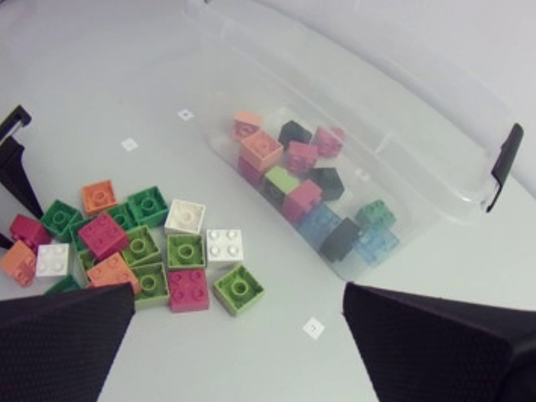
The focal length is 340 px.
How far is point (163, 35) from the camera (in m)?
0.543
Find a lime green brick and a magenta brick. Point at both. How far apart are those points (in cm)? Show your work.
Lime green brick: pixel (237, 289), depth ~ 28.7 cm
Magenta brick: pixel (187, 280), depth ~ 27.8 cm
Difference in the image plane ~ 4.2 cm
Depth difference = 28.7 - 27.8 = 0.9 cm
Distance = sqrt(difference in the image plane**2 + depth difference**2) = sqrt(4.2**2 + 0.9**2) = 4.3 cm
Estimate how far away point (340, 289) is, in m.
0.312
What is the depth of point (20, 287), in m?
0.266
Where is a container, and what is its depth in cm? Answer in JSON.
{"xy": [319, 34], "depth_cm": 36.1}
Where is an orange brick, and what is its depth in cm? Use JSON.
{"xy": [110, 272], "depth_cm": 24.8}
